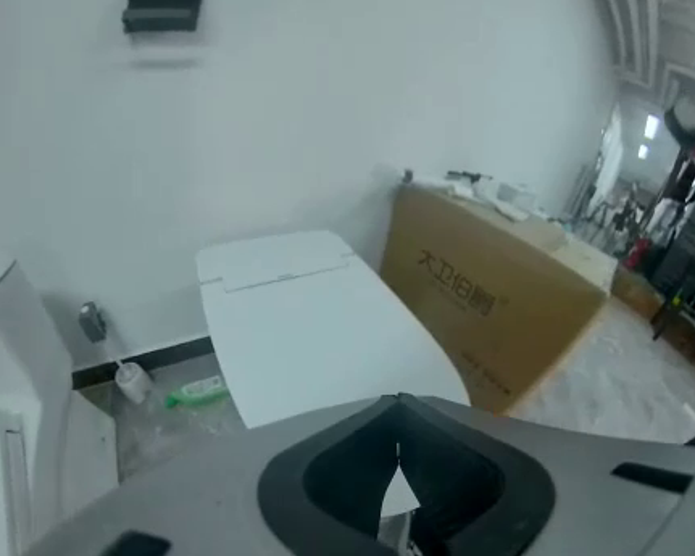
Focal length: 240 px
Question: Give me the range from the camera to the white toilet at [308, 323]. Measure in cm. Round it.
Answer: 47

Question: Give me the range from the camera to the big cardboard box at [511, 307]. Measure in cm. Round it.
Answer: 62

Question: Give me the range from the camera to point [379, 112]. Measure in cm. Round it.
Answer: 71

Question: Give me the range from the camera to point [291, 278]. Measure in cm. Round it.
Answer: 57

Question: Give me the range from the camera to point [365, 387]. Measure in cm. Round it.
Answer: 38

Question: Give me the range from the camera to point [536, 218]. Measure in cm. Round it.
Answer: 90

